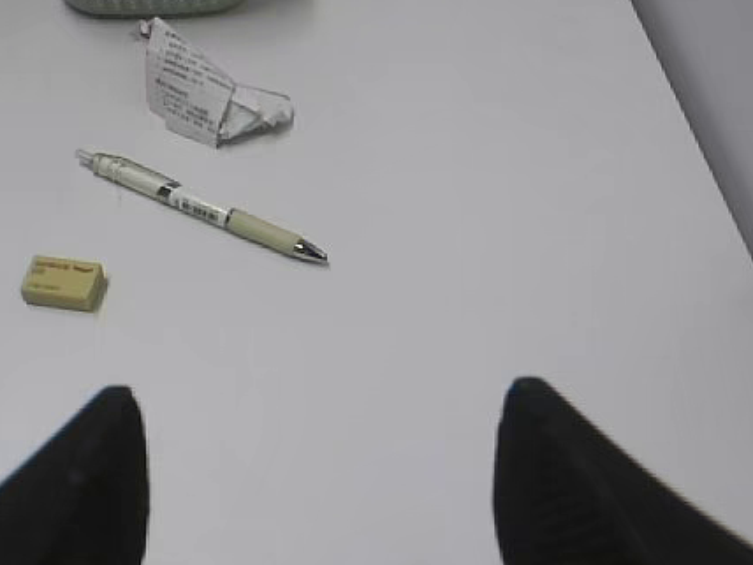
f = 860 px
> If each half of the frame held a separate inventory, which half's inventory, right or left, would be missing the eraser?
right
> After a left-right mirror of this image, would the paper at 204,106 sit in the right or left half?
right
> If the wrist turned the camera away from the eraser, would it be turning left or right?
right
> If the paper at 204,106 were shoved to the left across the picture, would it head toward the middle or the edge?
the edge
